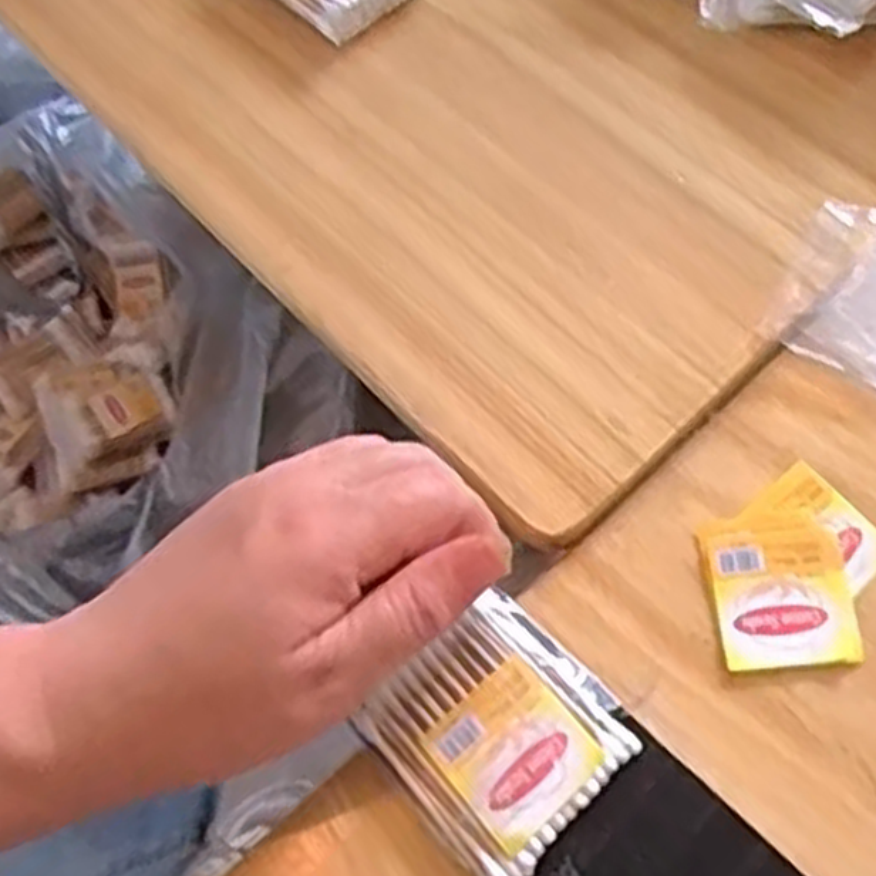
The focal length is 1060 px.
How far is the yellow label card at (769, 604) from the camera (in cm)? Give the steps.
Endpoints: (763, 515), (794, 668)
Real size ≈ 5.0 cm
Apparent size = √((794 - 763)² + (668 - 515)²) = 156 px
Distance from the camera = focal length · real size / apparent size = 1060 · 5.0 / 156 = 34.0 cm
